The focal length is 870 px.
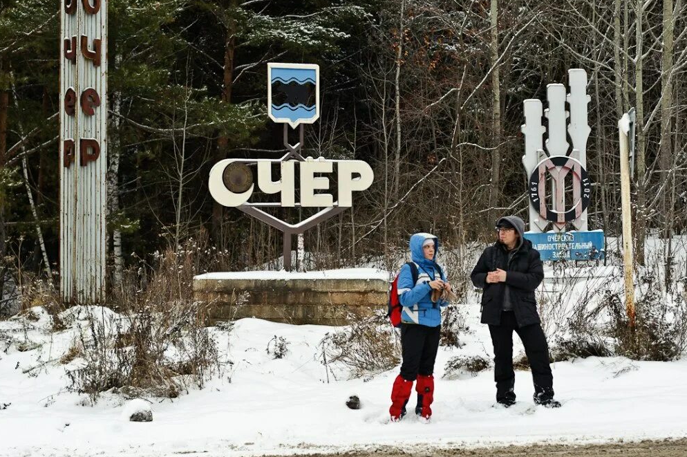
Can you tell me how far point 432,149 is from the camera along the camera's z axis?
26234mm

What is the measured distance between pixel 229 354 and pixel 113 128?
1099cm

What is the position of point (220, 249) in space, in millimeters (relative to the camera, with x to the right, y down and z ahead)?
(-3041, 510, 21375)

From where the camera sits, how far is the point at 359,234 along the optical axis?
2143 cm

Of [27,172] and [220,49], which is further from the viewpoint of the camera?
[220,49]

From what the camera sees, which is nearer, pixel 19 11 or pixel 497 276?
pixel 497 276

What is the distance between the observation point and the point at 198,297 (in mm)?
11372

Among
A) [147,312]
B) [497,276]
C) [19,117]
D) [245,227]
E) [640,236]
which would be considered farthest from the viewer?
[245,227]

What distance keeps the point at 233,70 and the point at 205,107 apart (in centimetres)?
368

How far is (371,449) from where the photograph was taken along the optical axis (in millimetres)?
6261

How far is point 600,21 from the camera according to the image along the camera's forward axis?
62.6 ft

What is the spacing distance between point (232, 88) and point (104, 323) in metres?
15.4

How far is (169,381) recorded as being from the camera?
331 inches

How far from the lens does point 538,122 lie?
1425 centimetres

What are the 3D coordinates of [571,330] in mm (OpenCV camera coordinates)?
(2508, 1115, 9565)

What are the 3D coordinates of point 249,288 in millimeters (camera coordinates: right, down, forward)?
(-1223, 779, 11256)

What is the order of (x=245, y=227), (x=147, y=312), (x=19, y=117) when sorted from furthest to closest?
(x=245, y=227) > (x=19, y=117) > (x=147, y=312)

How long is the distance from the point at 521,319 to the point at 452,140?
13.2 metres

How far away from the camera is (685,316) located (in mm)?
9333

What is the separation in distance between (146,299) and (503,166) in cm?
1486

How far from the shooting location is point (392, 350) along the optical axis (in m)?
9.37

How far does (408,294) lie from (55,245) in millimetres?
18880

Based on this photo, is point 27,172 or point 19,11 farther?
point 27,172
